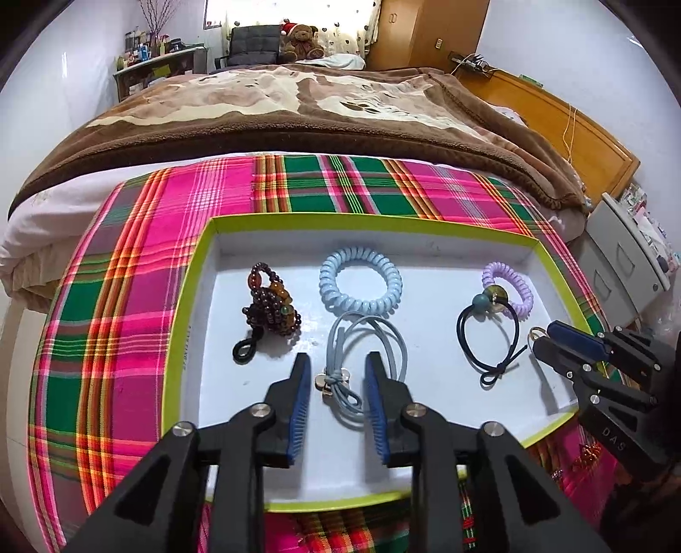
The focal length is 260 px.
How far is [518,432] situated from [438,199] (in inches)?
9.03

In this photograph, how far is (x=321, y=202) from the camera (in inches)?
8.48

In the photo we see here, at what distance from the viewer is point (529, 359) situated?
0.493 feet

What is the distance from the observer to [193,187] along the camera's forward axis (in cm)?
20.8

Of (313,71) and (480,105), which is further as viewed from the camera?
(313,71)

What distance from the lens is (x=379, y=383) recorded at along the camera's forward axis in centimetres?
9.6

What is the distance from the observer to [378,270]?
175mm

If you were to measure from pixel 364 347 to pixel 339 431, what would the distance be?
0.049m

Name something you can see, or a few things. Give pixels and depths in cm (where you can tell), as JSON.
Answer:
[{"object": "plaid cloth", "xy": [127, 297], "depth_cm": 13.5}, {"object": "light blue coil tie", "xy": [361, 280]}, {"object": "grey-blue elastic tie", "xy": [335, 379]}, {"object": "purple coil tie", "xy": [510, 289]}, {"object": "grey cabinet", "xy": [626, 264]}, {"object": "brown blanket", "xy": [297, 111]}]

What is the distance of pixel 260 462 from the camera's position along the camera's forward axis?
6.2 cm

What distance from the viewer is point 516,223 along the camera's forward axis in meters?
0.257

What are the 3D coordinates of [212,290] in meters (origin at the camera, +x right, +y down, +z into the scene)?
(-0.076, -0.002, 0.148)

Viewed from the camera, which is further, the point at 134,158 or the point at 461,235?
the point at 134,158

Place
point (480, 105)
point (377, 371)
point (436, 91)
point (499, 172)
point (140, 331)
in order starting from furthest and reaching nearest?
point (436, 91)
point (480, 105)
point (499, 172)
point (140, 331)
point (377, 371)

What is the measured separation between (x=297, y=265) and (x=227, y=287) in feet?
0.154

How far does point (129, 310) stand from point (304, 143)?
0.343 metres

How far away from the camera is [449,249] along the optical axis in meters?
0.187

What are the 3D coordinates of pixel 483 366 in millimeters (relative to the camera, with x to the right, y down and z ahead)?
(91, 46, 139)
